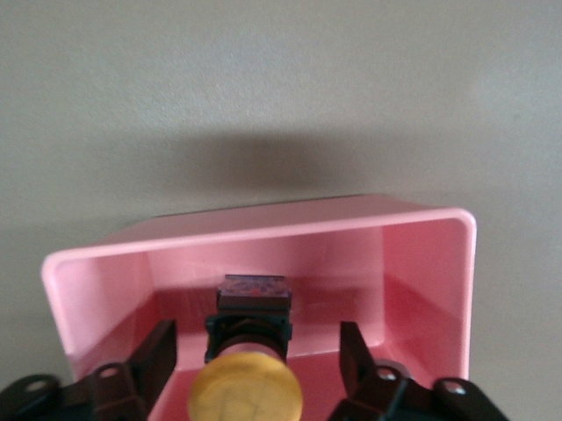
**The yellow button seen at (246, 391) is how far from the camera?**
0.107 meters

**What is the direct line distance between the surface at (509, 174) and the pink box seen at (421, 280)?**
0.089 meters

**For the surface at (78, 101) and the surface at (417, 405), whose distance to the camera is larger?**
the surface at (78, 101)

